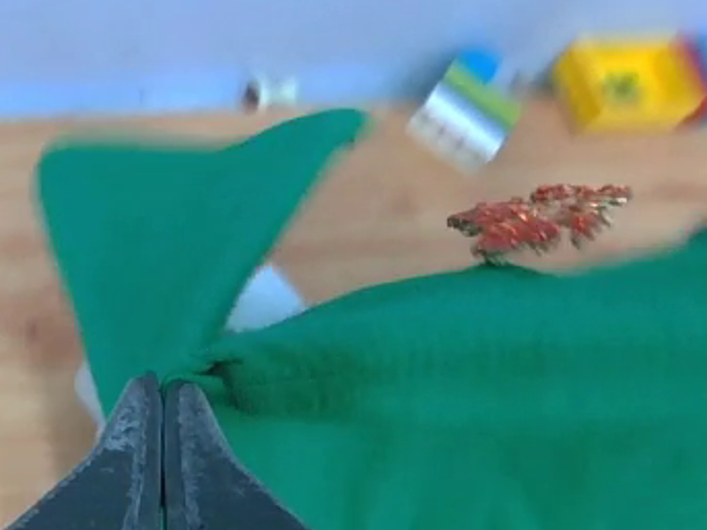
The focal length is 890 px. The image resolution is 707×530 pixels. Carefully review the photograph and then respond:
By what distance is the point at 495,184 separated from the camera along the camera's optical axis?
2.373ft

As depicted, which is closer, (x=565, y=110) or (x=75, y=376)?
(x=75, y=376)

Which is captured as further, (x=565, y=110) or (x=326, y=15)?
(x=565, y=110)

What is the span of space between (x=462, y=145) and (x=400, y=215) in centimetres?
7.3

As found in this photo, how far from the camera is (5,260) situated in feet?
1.798

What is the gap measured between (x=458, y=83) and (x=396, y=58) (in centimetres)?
4.9

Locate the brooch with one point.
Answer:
[543, 219]

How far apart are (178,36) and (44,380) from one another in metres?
0.240

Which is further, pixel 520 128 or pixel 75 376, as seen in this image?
pixel 520 128

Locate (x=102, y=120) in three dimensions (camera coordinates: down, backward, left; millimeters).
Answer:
(-102, -611, 177)

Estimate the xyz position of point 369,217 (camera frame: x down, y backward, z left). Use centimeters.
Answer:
(-3.4, -66.8, -0.9)

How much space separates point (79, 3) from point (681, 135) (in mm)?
526

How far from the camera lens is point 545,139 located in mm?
758

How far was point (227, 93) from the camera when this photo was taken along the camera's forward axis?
2.155 ft

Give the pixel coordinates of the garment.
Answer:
(625, 409)

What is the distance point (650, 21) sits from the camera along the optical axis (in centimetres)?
75.9

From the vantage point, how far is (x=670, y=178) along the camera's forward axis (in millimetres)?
794

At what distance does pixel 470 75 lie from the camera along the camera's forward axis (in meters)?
0.705

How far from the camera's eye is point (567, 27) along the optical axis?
729 mm
